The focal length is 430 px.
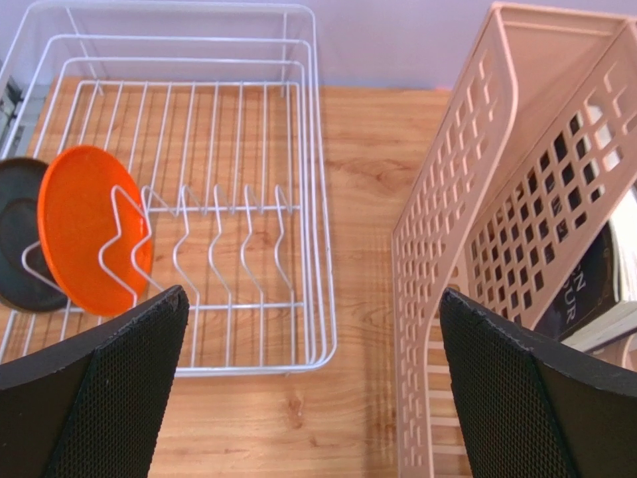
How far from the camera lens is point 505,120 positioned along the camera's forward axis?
22.3 centimetres

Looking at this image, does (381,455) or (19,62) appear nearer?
(381,455)

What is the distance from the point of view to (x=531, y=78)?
291 millimetres

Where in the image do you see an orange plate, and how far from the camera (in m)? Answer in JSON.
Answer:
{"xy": [88, 229], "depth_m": 0.369}

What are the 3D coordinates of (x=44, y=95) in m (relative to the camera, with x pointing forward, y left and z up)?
(0.558, 0.360, 0.188)

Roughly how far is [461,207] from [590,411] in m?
0.23

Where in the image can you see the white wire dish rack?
(302,198)

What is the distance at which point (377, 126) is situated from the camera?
1.849ft

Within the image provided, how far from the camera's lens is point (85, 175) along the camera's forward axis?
372 mm

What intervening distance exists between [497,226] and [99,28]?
50.9 centimetres

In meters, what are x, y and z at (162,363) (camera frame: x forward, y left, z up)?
(0.123, 0.045, -0.036)

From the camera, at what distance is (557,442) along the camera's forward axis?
0.08 m

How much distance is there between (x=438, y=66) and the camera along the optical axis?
0.58m

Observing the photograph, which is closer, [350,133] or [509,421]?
[509,421]

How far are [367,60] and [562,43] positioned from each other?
33.3 cm

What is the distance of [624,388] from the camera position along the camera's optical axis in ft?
0.22

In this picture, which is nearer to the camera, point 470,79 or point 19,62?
point 470,79

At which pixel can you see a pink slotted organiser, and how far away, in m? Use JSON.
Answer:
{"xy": [503, 198], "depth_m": 0.397}

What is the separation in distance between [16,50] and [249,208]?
1.048ft

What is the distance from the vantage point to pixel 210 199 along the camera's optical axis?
49.4 centimetres
